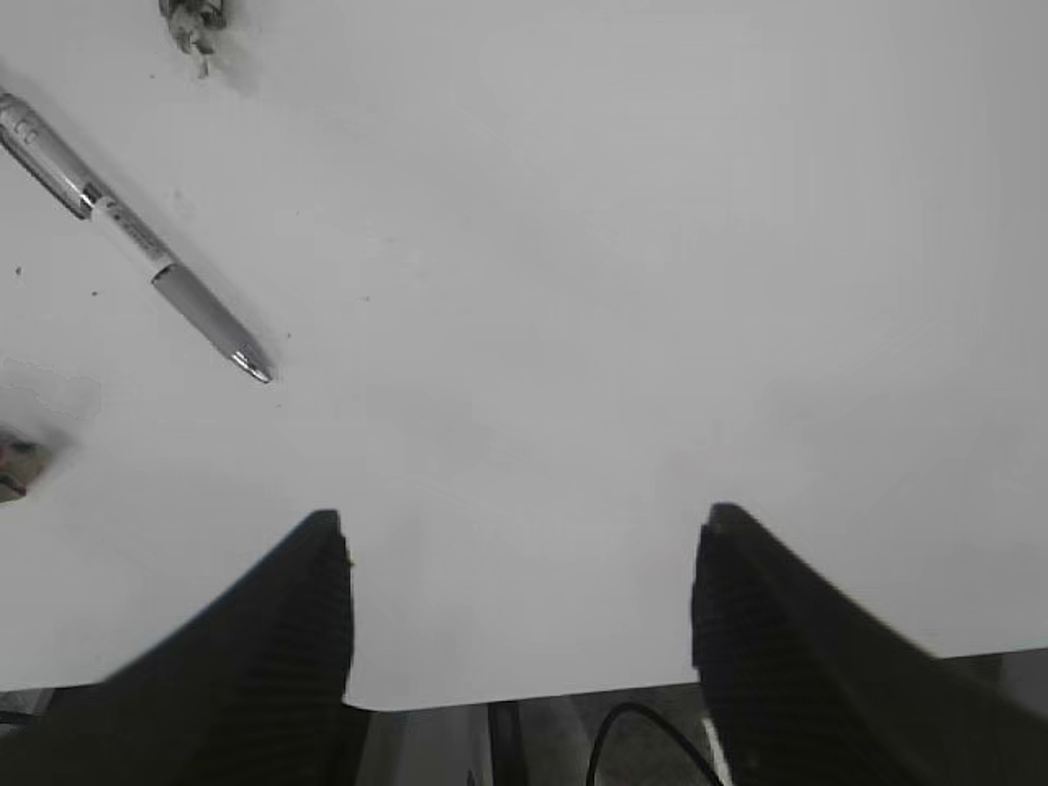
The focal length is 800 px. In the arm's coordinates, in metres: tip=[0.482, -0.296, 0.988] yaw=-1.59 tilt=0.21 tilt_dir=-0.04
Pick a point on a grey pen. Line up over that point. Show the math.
Grey pen: pixel (27, 138)
Spot straight below the gripper: (506, 321)
Offset right in the image ≈ -0.173 m
Offset up in the image ≈ 0.068 m
Image right, in the arm's axes = (cos(yaw), sin(yaw)) = (cos(-1.59), sin(-1.59)) = (-0.019, -1.000)
Image up, in the arm's axes = (-sin(yaw), cos(yaw)) = (1.000, -0.019)
Move = offset right × image right + offset up × image up = -0.173 × (-0.019, -1.000) + 0.068 × (1.000, -0.019) = (0.071, 0.172) m
Goal = tip + move = (0.482, -0.296) + (0.071, 0.172) = (0.553, -0.124) m
Distance to move = √(0.071² + 0.172²) = 0.186 m
Lined up to begin with (within 0.02 m)? 0.186 ≥ 0.02, so no
